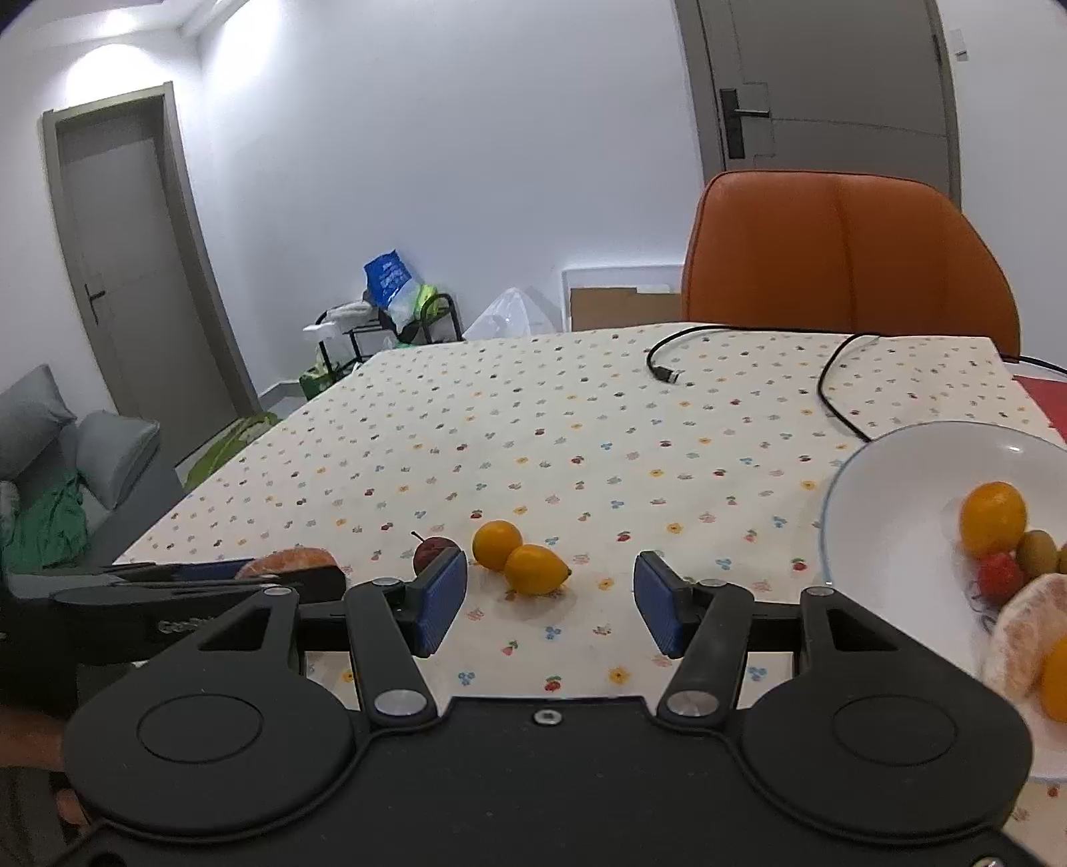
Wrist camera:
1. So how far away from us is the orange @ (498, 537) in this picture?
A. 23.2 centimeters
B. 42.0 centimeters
A.
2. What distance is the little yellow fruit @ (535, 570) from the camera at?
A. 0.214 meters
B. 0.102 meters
A.
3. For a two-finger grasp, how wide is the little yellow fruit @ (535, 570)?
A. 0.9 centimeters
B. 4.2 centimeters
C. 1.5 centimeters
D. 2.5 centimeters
D.
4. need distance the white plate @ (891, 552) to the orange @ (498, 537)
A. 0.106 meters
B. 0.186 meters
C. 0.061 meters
B.
